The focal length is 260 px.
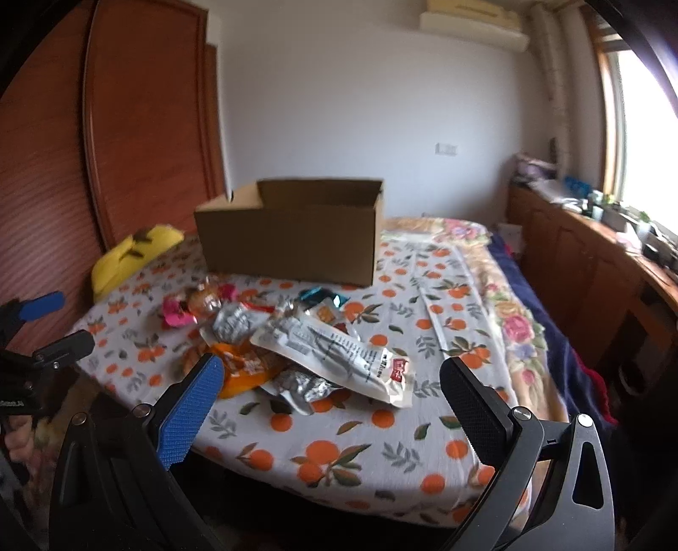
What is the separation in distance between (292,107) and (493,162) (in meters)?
1.729

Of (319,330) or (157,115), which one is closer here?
(319,330)

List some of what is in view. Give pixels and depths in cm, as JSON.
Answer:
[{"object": "floral blanket", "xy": [517, 321], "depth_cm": 65.6}, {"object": "orange packet", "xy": [246, 369], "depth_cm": 24.3}, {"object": "long white packet", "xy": [335, 356], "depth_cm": 24.2}]

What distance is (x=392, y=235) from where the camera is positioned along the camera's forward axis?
1257 millimetres

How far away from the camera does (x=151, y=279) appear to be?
440mm

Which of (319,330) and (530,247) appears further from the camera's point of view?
(530,247)

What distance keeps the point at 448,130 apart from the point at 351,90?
82.9 cm

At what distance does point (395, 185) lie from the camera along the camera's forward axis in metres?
2.014

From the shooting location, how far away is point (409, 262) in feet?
1.497

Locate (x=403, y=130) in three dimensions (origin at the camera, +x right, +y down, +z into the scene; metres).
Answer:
(0.562, -1.184, 1.760)

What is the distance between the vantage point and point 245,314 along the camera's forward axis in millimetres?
297

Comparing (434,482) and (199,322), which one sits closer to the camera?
(434,482)

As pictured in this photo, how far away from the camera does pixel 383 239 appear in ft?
1.798

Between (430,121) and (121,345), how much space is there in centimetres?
221.8

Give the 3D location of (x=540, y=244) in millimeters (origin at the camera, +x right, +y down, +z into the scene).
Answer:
(1402, -246, 1329)

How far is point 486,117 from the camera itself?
1518 mm

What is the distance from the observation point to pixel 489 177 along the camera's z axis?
5.809ft

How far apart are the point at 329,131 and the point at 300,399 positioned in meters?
2.128
